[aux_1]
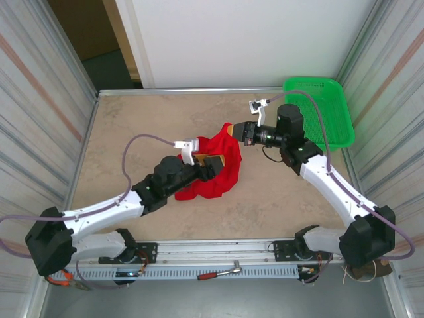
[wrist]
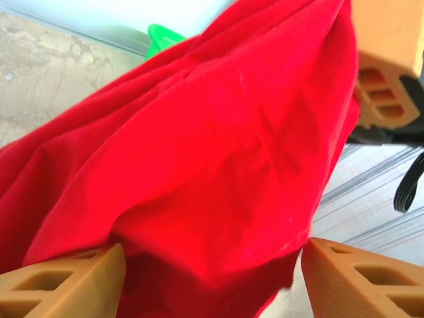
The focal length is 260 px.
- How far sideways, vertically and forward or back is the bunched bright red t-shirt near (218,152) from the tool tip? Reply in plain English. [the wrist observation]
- The move that takes the tool tip to the bunched bright red t-shirt near (218,152), in its own frame, is 0.002 m to the right, 0.035 m up and 0.010 m forward.
